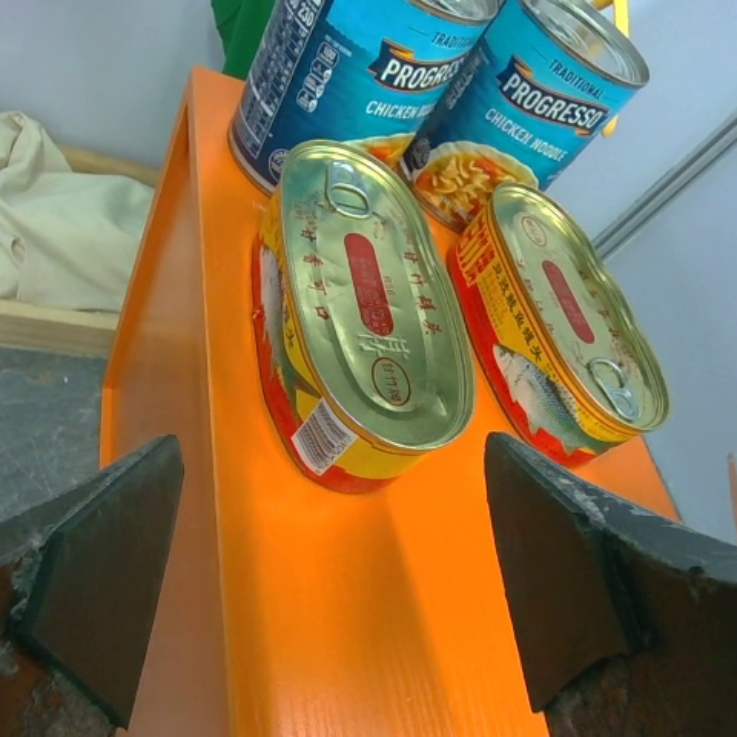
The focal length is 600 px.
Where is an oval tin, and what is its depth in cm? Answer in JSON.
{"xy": [369, 387], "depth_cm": 19.8}
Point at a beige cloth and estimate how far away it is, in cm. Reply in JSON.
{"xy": [25, 229], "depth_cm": 54.4}
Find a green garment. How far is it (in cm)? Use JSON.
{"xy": [240, 23], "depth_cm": 51.5}
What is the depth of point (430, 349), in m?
0.222
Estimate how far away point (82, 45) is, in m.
0.576
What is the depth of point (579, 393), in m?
0.250
